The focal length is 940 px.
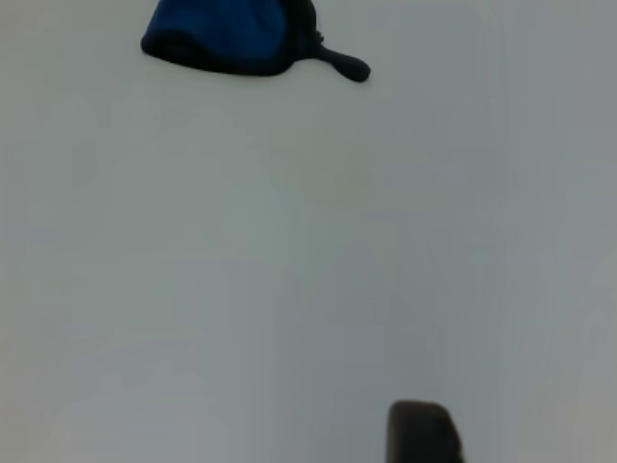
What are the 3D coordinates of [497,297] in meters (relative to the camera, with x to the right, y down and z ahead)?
(0.106, 0.037, 0.536)

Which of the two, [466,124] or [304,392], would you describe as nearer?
[304,392]

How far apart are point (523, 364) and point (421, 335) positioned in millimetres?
56

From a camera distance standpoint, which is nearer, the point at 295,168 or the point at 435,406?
the point at 435,406

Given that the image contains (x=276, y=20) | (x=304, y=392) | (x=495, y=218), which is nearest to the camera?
(x=304, y=392)

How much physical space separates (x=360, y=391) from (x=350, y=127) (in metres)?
0.17

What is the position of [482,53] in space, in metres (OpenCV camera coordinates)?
(0.115, -0.119, 0.630)

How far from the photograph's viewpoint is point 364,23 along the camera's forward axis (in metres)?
0.64

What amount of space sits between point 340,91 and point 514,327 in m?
0.19

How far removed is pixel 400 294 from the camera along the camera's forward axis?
532mm

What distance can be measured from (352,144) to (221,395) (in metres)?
0.18

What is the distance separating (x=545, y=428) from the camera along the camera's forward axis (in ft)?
1.63

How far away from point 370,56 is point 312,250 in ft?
0.51

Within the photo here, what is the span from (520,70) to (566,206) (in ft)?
0.35

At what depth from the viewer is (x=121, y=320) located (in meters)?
0.51

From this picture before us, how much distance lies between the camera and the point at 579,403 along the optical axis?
0.51 m

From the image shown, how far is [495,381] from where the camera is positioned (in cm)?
50.9

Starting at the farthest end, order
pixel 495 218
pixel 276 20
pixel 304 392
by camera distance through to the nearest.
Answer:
pixel 276 20, pixel 495 218, pixel 304 392

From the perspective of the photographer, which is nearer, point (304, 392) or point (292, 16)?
point (304, 392)

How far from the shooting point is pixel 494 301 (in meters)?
0.53

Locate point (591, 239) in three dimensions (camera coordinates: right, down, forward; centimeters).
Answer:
(16.5, 0.5, 56.0)

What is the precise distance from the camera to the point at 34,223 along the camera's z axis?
53.8 centimetres

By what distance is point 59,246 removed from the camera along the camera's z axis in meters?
0.53
